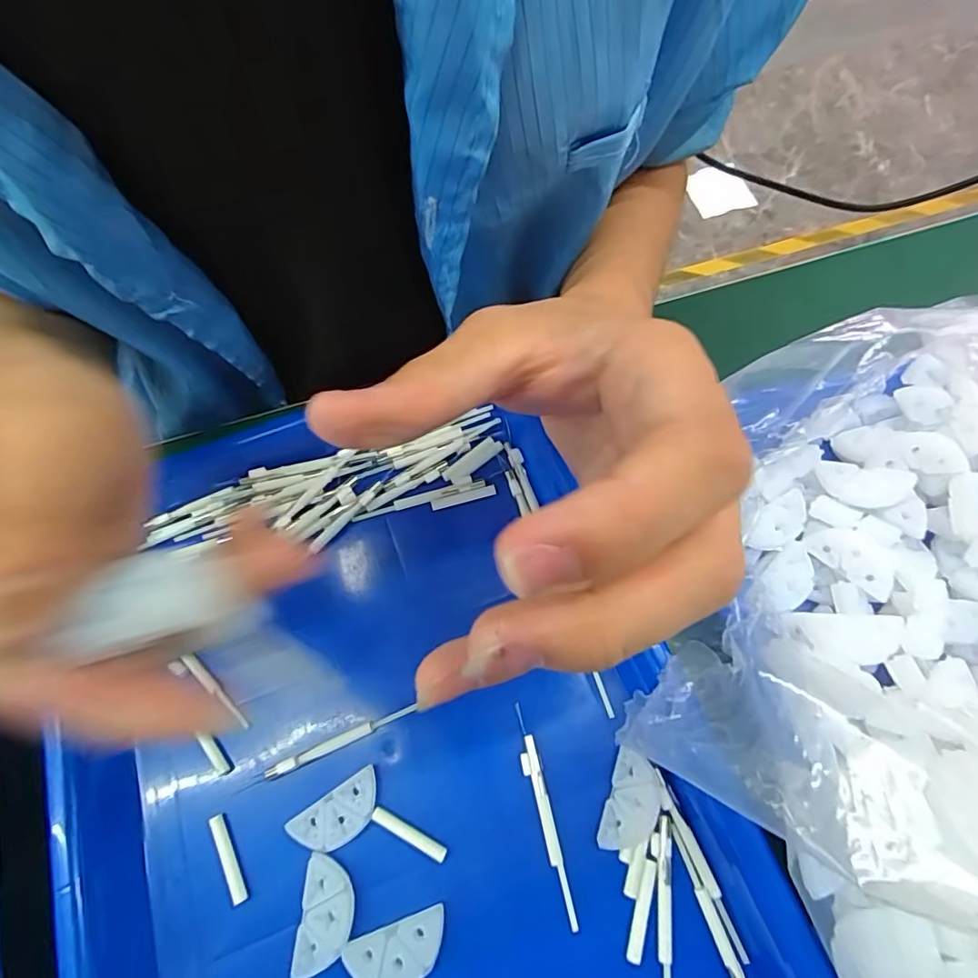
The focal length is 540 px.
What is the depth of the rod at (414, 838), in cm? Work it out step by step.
Edges: (373, 811), (446, 858)
Actual span: about 3.5 cm
Span in the image = sqrt((446 - 373)^2 + (858 - 811)^2) = 87 px
Depth = focal length * actual span / span in the image = 540 * 3.5 / 87 = 21.7 cm
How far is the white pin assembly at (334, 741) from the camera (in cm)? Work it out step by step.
Edges: (264, 776), (418, 705)
Actual span: about 7.4 cm
Span in the image = sqrt((418 - 264)^2 + (776 - 705)^2) = 170 px
Depth = focal length * actual span / span in the image = 540 * 7.4 / 170 = 23.5 cm
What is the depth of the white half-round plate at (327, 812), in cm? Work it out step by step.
Edges: (288, 835), (375, 773)
Actual span: about 4.4 cm
Span in the image = sqrt((375 - 288)^2 + (835 - 773)^2) = 107 px
Depth = focal length * actual span / span in the image = 540 * 4.4 / 107 = 22.2 cm
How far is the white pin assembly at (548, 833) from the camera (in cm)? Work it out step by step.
Edges: (517, 702), (570, 930)
Actual span: about 9.7 cm
Span in the image = sqrt((570 - 517)^2 + (930 - 702)^2) = 234 px
Depth = focal length * actual span / span in the image = 540 * 9.7 / 234 = 22.4 cm
